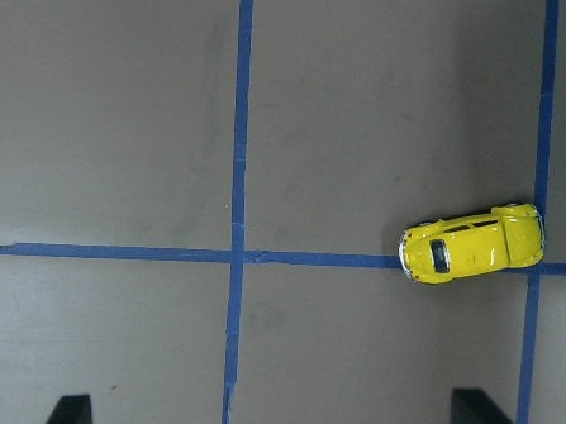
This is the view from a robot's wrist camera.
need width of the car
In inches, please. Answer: 1.8in
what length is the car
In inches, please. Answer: 4.3in
